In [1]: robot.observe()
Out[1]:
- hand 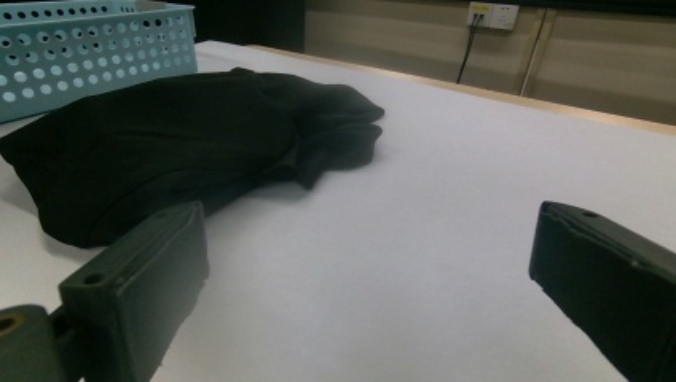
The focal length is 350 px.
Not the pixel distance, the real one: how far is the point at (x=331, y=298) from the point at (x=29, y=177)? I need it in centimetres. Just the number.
21
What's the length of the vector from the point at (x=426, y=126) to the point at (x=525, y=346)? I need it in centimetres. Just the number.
23
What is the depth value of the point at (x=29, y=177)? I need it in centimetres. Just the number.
22
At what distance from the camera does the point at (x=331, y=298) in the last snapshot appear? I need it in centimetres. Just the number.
17
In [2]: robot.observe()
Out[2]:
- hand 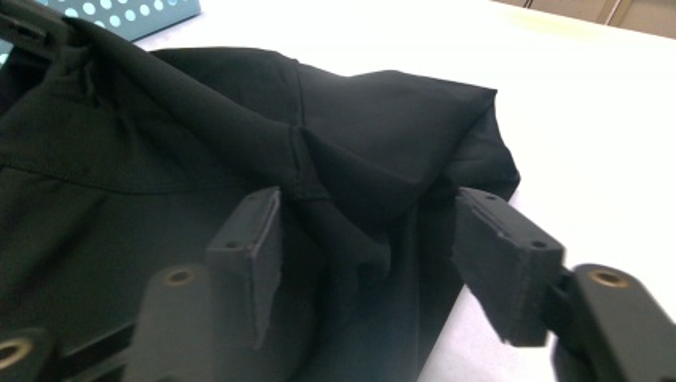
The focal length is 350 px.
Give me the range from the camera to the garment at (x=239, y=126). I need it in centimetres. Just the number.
17
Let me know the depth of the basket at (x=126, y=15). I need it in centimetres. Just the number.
32
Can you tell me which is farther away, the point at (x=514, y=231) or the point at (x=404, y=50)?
point at (x=404, y=50)
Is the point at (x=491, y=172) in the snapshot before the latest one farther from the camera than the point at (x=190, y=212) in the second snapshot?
Yep.
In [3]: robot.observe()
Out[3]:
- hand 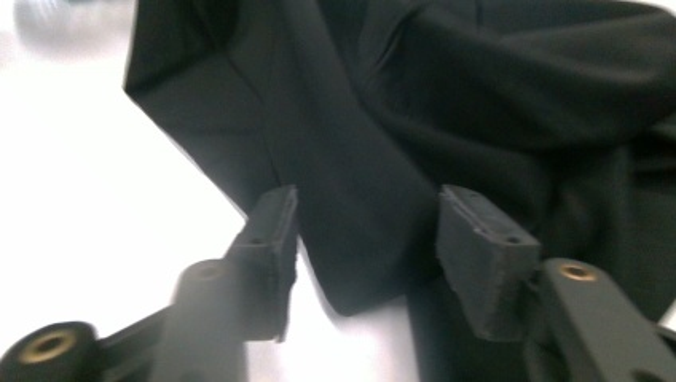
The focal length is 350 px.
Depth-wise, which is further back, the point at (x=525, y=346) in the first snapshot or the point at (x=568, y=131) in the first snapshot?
point at (x=568, y=131) in the first snapshot
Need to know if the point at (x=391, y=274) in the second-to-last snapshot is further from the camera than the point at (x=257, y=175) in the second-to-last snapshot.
Nope.
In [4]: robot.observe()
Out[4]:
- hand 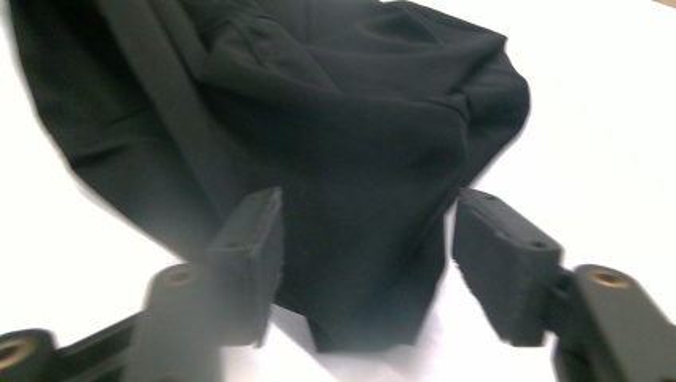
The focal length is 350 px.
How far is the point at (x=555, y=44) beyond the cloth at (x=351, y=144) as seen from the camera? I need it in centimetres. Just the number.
8
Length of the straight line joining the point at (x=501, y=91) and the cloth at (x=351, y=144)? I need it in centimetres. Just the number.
10
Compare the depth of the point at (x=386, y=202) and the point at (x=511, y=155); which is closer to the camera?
point at (x=386, y=202)
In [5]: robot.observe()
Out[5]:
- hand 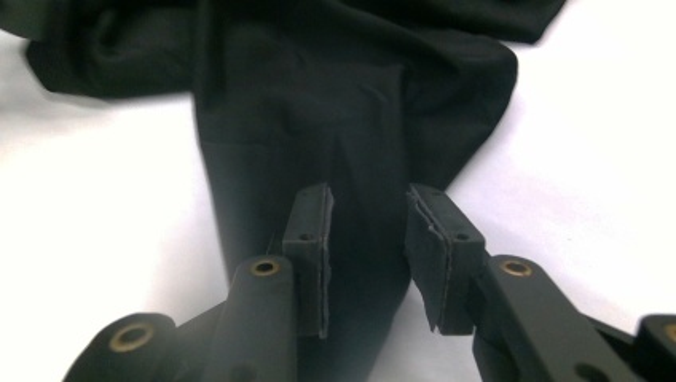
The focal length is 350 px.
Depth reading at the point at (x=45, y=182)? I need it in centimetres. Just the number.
16
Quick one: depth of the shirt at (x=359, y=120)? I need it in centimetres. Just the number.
16
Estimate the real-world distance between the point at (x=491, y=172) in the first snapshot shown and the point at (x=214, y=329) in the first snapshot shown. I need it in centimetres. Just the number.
23
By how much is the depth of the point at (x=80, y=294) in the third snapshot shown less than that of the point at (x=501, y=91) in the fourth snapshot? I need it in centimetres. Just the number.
7
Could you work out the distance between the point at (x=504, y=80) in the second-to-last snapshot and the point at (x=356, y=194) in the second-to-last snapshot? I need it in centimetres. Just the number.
13
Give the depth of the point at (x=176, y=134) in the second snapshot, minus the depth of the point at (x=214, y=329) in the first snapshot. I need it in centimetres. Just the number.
4
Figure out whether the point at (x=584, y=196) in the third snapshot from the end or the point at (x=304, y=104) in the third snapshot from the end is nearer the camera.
point at (x=584, y=196) in the third snapshot from the end
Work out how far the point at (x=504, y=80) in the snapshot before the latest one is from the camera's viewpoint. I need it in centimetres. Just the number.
21
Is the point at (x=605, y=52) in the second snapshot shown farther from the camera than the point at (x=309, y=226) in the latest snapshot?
Yep.
